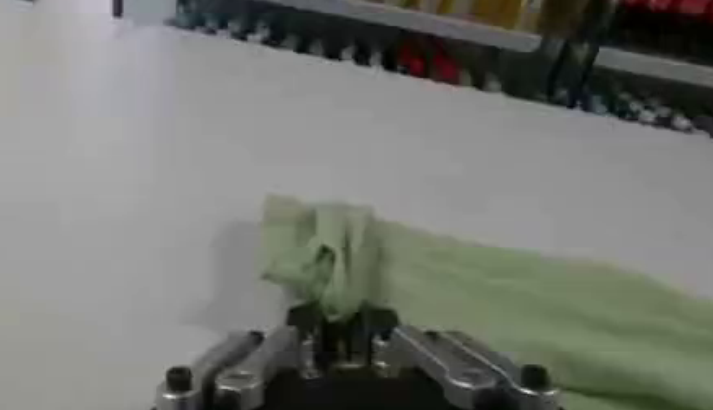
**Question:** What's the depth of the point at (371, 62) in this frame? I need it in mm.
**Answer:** 1289 mm

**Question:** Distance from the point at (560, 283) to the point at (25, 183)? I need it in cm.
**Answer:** 28.0 cm

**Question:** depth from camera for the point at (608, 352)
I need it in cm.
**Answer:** 24.6 cm

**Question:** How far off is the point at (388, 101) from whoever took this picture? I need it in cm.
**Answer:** 46.4 cm

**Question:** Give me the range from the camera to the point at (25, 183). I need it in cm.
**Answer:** 26.2 cm

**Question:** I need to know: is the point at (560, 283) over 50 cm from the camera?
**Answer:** no

